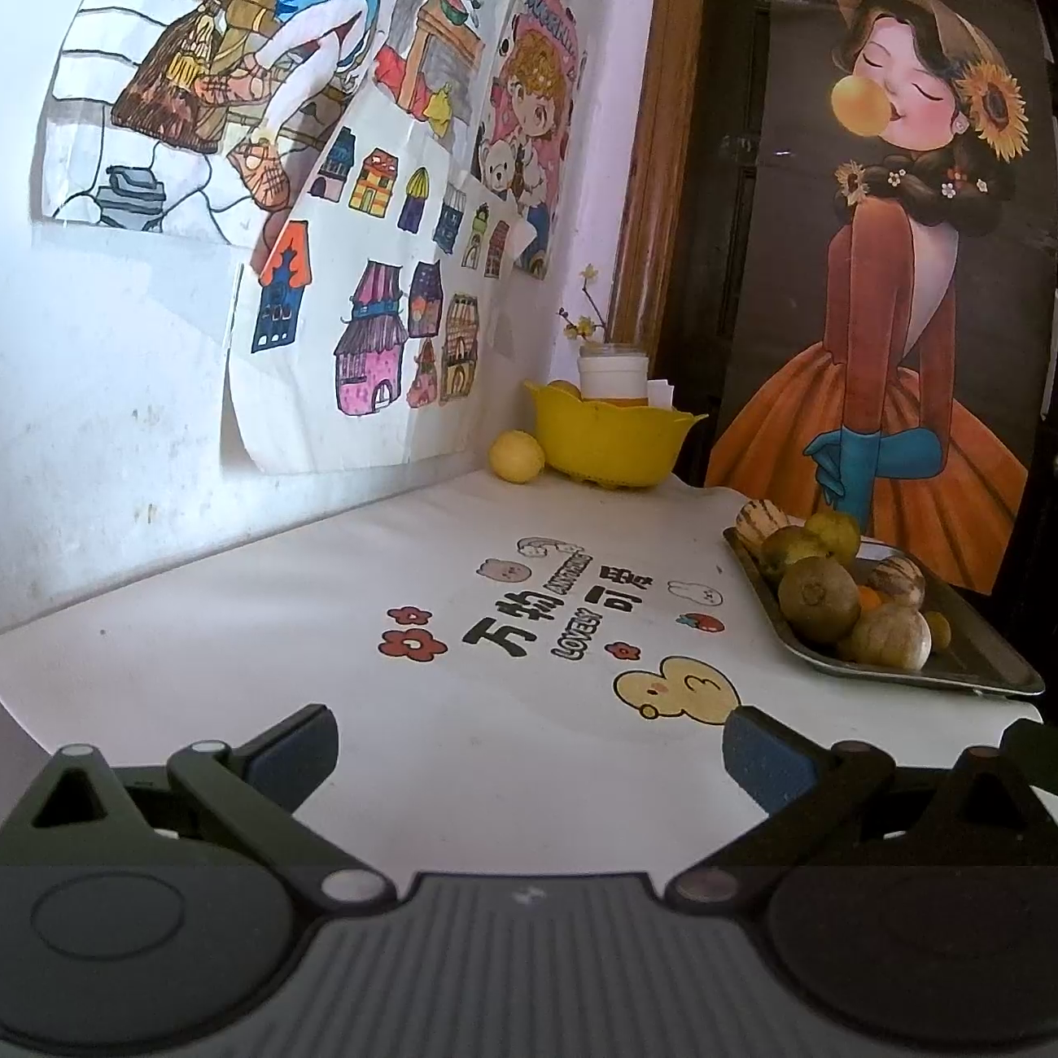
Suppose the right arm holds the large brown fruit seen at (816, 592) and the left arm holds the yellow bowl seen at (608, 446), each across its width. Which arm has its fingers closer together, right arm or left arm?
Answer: right arm
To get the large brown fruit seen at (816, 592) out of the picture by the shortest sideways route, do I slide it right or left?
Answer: right
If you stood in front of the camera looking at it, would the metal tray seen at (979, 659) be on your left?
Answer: yes
